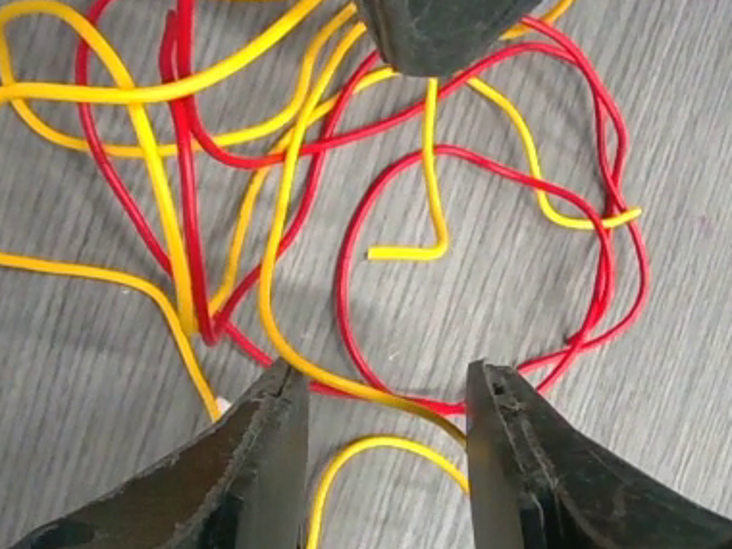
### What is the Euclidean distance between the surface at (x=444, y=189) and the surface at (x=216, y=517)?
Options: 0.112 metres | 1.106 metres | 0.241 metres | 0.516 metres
0.112 metres

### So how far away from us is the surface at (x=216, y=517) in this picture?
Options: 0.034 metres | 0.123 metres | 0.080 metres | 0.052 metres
0.080 metres

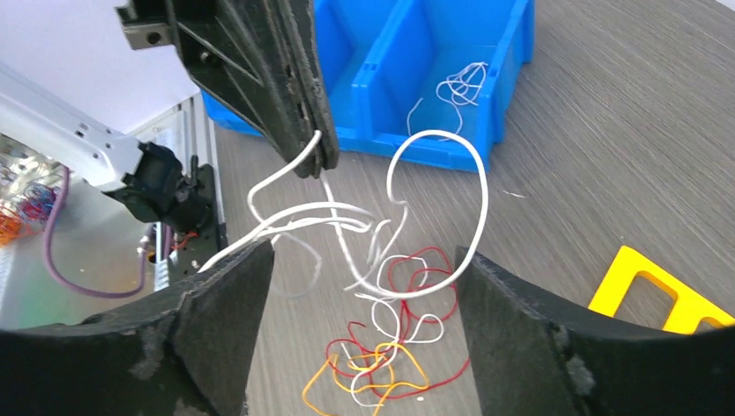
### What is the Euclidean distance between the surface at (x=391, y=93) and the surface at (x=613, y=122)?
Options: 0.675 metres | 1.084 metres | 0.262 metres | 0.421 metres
0.262 metres

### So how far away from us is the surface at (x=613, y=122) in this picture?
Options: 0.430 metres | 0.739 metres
0.430 metres

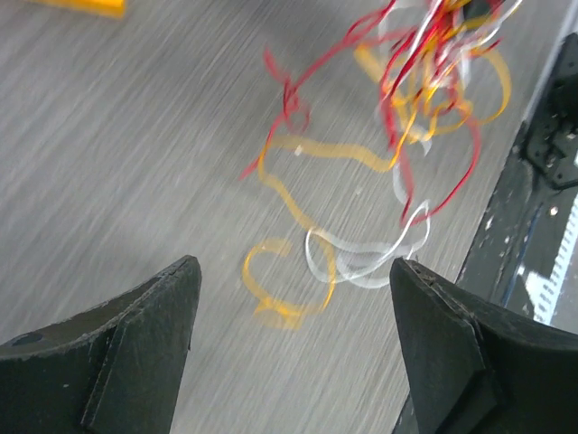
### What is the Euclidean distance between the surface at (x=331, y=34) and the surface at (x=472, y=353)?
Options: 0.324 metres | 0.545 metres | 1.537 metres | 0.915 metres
0.324 metres

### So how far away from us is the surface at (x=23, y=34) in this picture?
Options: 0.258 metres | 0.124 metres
0.258 metres

